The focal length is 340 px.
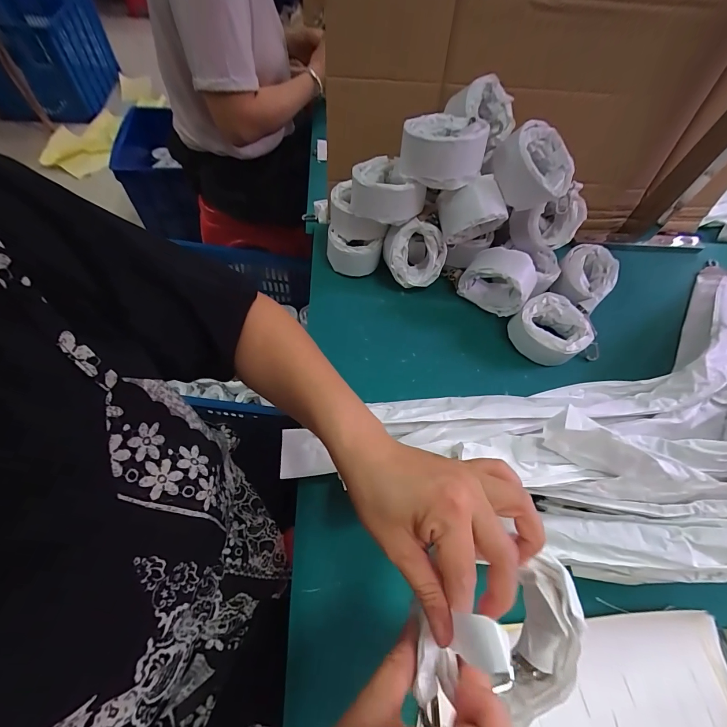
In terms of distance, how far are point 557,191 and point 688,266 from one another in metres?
0.42

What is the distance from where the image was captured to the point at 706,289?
1.966 feet

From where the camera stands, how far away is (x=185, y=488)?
0.23 metres

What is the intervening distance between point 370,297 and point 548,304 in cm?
26.2

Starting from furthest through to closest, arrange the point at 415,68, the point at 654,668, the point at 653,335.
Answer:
the point at 653,335 → the point at 415,68 → the point at 654,668

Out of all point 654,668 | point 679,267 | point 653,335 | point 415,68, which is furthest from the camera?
point 679,267

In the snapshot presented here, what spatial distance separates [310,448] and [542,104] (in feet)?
1.92

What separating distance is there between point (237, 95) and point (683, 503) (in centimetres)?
90.4

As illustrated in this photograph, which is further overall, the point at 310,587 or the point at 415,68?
the point at 415,68

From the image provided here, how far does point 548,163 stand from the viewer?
17.78 inches

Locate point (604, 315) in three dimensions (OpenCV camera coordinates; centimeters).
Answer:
(38.0, -7.6, 54.4)

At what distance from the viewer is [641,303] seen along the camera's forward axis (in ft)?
1.90

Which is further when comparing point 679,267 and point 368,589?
point 679,267

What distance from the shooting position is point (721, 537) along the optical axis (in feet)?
1.10

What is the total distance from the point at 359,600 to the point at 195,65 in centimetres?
93.6

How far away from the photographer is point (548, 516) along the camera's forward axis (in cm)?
36.2

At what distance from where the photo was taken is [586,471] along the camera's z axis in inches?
14.09

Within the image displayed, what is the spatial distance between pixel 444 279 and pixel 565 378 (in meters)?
0.24

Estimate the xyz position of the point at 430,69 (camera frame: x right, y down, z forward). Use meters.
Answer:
(0.087, -0.382, 0.447)

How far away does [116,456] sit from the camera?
0.640ft

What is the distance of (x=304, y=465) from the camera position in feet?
1.28

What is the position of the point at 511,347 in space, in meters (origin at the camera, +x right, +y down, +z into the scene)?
(0.222, -0.025, 0.515)

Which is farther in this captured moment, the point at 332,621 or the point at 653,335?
the point at 653,335
